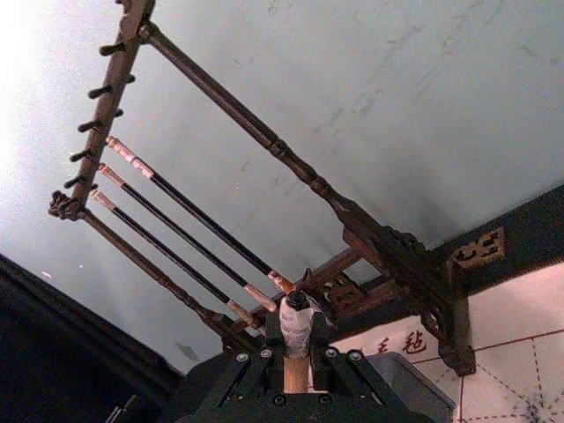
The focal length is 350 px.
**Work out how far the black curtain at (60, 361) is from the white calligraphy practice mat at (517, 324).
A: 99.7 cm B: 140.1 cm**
A: 99.7 cm

